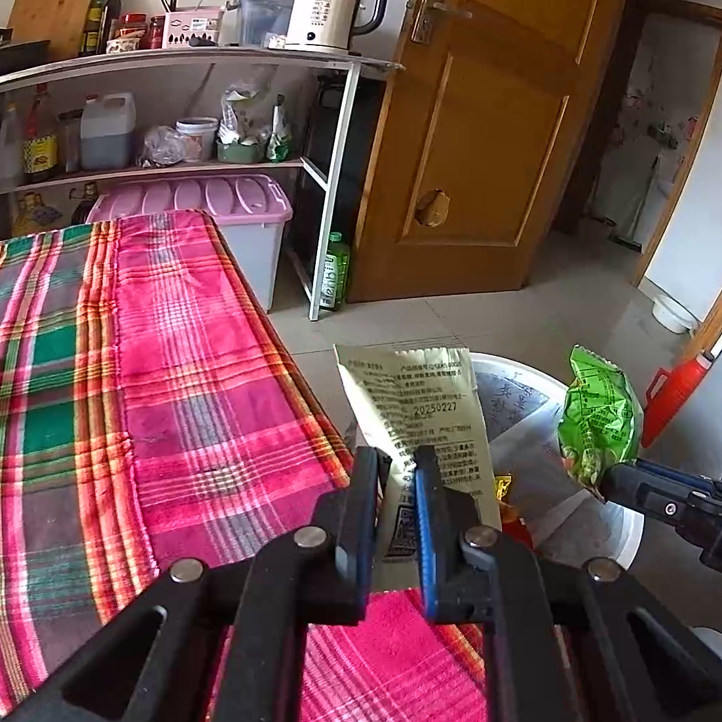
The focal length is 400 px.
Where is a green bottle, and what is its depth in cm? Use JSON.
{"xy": [338, 253], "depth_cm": 109.9}
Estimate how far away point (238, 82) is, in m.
0.794
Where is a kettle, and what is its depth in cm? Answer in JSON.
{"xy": [327, 16], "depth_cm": 61.8}
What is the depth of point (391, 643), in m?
0.134
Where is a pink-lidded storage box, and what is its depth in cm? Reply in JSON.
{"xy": [251, 209], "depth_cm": 91.6}
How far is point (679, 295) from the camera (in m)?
1.939
